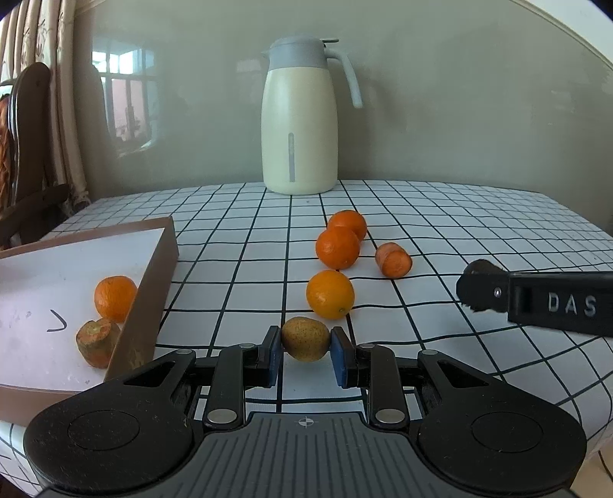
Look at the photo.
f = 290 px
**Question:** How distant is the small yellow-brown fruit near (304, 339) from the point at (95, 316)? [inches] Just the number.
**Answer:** 7.5

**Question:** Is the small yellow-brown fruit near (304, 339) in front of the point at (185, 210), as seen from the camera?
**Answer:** Yes

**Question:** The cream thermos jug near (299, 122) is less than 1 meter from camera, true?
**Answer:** Yes

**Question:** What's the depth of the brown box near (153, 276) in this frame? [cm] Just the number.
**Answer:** 19.5

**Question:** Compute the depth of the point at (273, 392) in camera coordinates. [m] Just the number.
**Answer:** 0.151

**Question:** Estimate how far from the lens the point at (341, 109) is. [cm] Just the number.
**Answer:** 51.9

